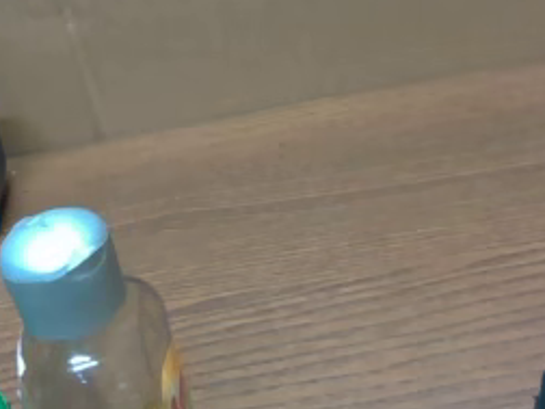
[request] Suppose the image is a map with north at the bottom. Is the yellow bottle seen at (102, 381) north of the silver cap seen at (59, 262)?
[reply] Yes.
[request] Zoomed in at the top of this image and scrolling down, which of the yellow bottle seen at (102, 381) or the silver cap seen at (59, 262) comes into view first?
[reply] The silver cap.
